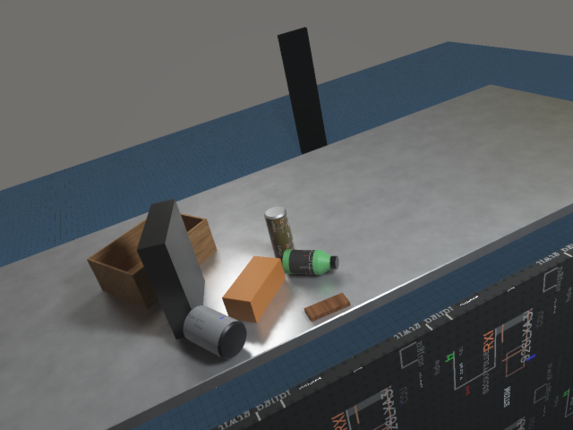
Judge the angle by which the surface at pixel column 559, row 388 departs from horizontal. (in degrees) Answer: about 90°
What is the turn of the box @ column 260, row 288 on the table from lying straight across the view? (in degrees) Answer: about 66°
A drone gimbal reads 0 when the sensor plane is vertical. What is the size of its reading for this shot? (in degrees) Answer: about 29°
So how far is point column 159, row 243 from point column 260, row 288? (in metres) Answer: about 0.23 metres
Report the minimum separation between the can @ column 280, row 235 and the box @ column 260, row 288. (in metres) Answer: about 0.05 metres
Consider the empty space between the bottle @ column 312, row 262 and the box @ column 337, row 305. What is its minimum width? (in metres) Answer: about 0.07 metres
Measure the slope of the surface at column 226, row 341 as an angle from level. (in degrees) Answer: about 89°
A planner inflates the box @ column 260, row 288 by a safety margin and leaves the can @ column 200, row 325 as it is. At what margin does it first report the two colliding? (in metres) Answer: about 0.03 metres
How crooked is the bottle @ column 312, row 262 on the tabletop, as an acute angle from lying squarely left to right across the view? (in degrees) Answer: about 17°
